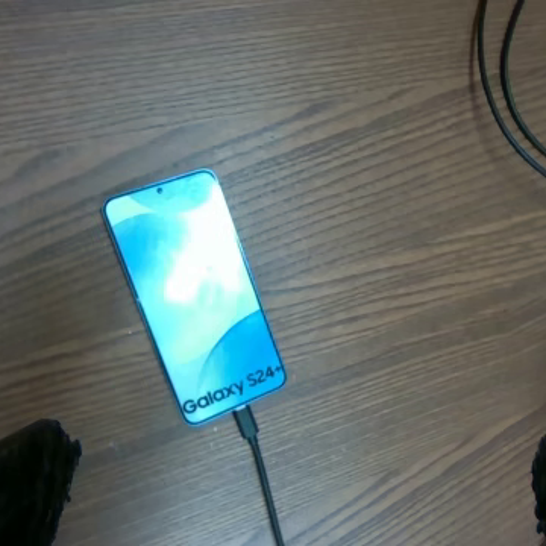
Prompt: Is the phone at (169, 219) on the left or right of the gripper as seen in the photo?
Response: Confirmed: left.

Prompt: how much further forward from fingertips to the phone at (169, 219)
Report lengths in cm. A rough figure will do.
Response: About 23 centimeters along the axis.

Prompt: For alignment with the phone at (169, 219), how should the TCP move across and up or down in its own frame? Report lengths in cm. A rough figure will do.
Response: The gripper should go 9 centimeters to the left and 4 centimeters down.

